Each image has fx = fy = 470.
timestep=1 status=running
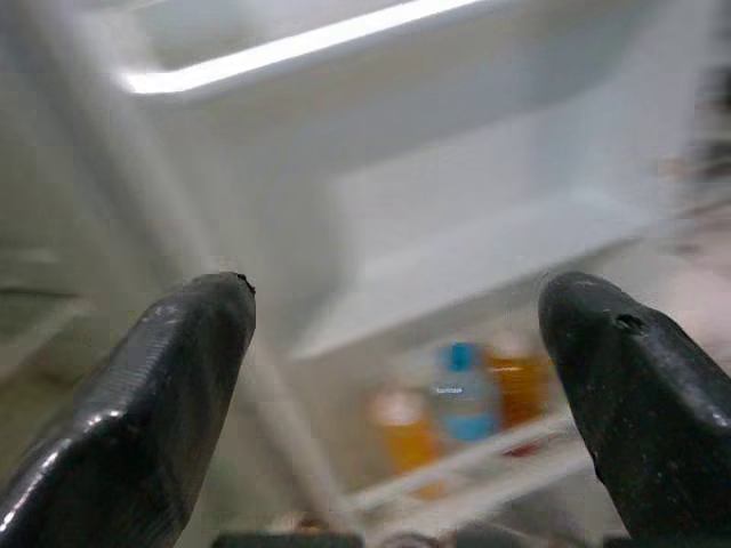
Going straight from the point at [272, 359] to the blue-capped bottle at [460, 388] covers 21.9 cm.
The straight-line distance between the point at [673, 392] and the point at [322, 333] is 32.2 cm.
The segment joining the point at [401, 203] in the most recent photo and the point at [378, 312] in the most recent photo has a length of 9.6 cm.
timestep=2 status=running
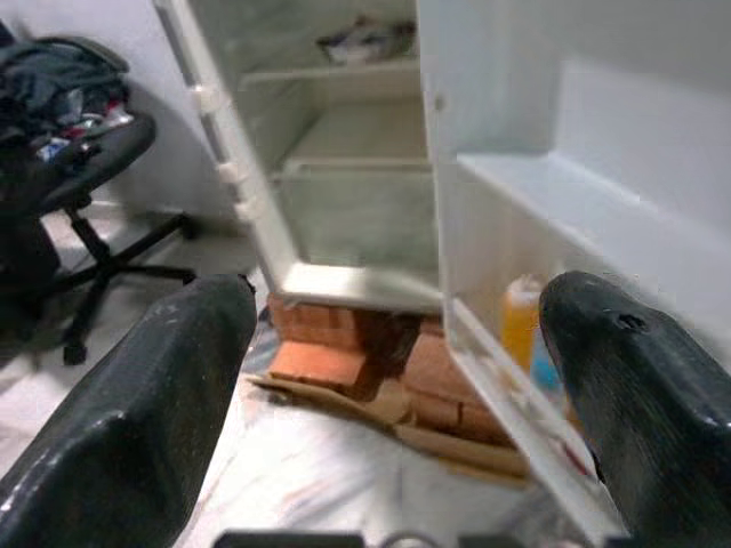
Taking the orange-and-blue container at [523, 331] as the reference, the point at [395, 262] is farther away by 37.3 cm.
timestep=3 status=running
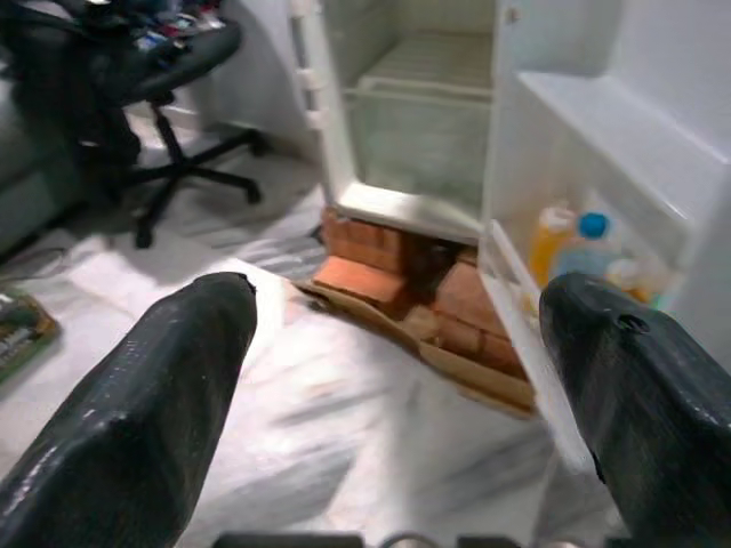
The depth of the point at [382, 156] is 94.2 cm.
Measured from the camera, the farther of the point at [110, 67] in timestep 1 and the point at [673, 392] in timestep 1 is the point at [110, 67] in timestep 1.
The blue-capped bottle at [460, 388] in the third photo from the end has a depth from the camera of 48.3 cm.
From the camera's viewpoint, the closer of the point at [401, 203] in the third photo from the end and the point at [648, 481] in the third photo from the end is the point at [648, 481] in the third photo from the end.
